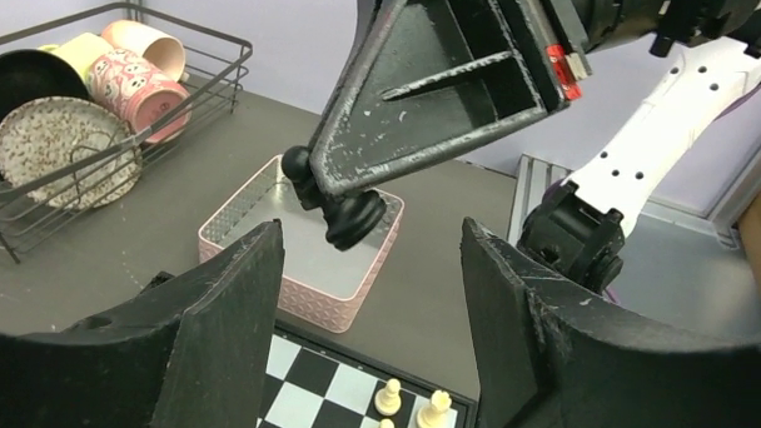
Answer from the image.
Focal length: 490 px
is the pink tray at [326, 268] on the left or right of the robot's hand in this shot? left
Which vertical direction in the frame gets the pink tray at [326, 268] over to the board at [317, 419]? down
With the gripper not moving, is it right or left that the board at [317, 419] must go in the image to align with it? right
